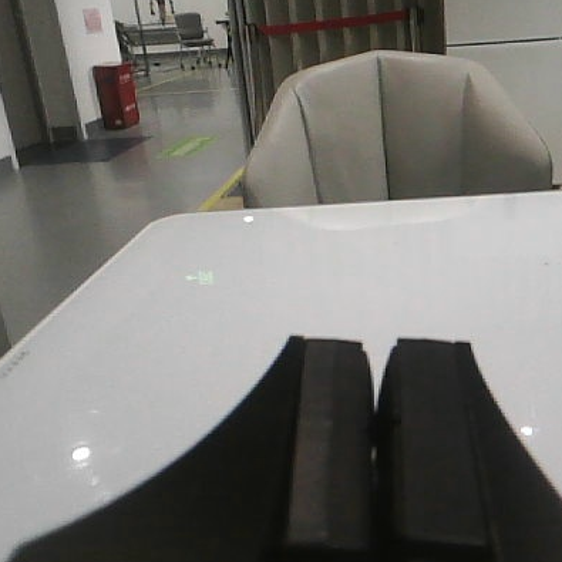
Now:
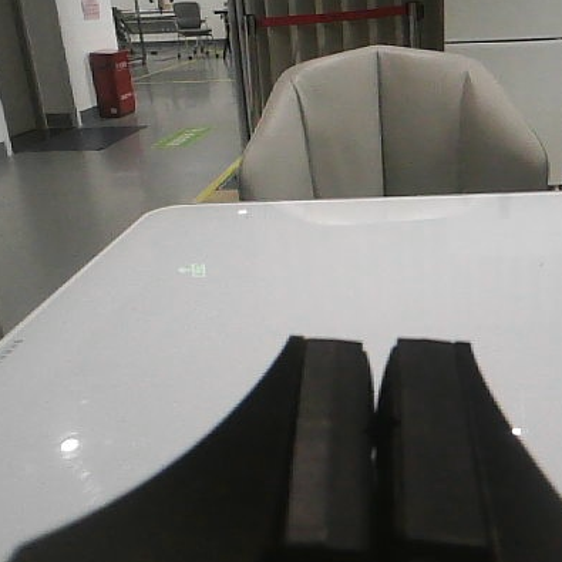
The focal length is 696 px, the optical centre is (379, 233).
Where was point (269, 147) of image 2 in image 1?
[272, 153]
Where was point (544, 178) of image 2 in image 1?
[548, 178]
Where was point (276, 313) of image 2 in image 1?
[282, 319]
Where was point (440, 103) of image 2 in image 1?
[442, 105]
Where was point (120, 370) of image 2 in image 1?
[127, 379]
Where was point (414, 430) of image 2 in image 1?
on the gripper
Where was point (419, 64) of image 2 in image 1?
[420, 68]
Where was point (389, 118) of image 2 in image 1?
[391, 122]
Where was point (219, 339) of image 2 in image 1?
[226, 345]
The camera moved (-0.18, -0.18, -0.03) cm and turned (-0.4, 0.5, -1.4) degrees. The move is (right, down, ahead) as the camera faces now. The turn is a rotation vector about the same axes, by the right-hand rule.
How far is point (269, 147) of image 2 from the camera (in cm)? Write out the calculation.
Same point in image 1: (272, 153)
Lens distortion: small
With the camera's turn undone = (272, 153) rotated by (0.4, -0.5, 1.4) degrees = (268, 145)
Disparity in y = 145 - 147 = -2 px, too small to triangulate
Estimated depth ~ 107.4 cm
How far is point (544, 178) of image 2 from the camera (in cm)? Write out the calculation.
Same point in image 1: (548, 178)
Lens distortion: small
With the camera's turn undone = (548, 178) rotated by (0.4, -0.5, 1.4) degrees = (543, 177)
Disparity in x = 543 - 544 = -1 px, too small to triangulate
Estimated depth ~ 106.5 cm
